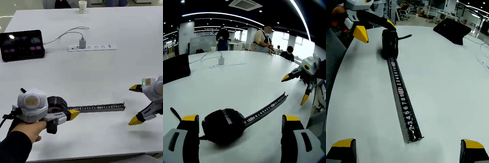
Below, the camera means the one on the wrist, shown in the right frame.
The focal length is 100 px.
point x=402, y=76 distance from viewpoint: 0.25 m
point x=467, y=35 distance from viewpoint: 0.65 m
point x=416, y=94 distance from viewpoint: 0.21 m
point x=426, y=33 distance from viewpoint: 0.48 m
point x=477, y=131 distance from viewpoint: 0.15 m
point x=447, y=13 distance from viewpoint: 3.54 m
